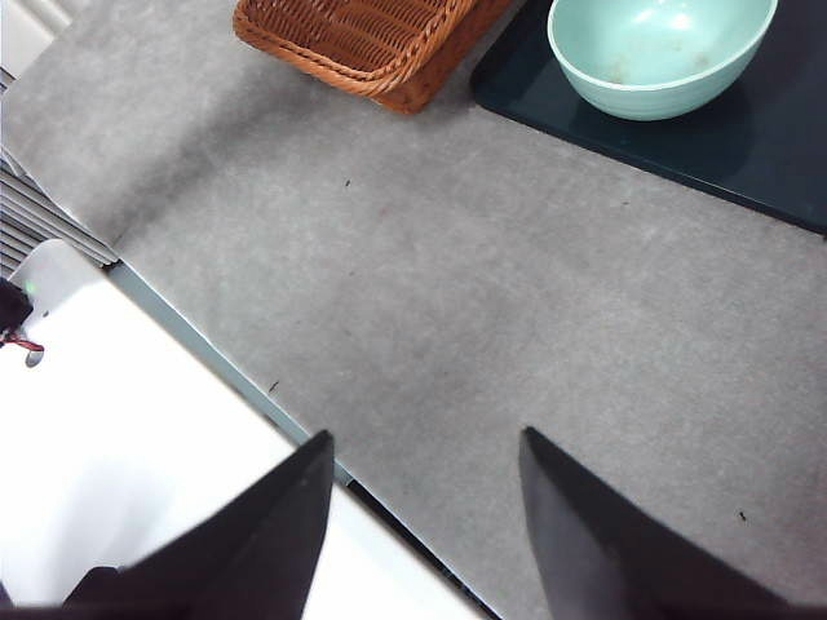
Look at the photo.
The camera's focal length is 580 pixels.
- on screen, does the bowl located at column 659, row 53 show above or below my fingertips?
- Above.
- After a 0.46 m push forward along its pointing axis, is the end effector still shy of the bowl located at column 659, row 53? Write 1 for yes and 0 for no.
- 0
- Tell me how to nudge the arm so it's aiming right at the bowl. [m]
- Right: 0.152 m, up: 0.089 m.
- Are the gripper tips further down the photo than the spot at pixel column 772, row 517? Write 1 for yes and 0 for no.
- 0.
